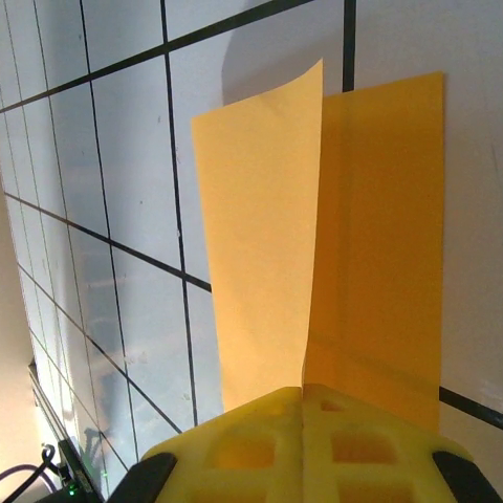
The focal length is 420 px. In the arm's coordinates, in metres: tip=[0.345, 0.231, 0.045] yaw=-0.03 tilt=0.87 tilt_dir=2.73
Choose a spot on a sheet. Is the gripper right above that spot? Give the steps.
Sheet: at (387, 210)
Going straight down, the gripper lands at: (388, 364)
Offset right in the picture ≈ 0.000 m
Offset up in the picture ≈ 0.042 m
Picture right, in the arm's axes = (cos(yaw), sin(yaw)) = (cos(-0.03), sin(-0.03)) = (1.000, -0.030)
Picture up, in the arm's axes = (-sin(yaw), cos(yaw)) = (0.030, 1.000)
Move = offset right × picture right + offset up × picture up = 0.000 × (1.000, -0.030) + 0.042 × (0.030, 1.000) = (0.001, 0.042) m
Goal = tip + move = (0.345, 0.231) + (0.001, 0.042) = (0.346, 0.273) m
Distance to move = √(0.001² + 0.042²) = 0.042 m
Lined up (within 0.02 m)? 0.042 ≥ 0.02, so no
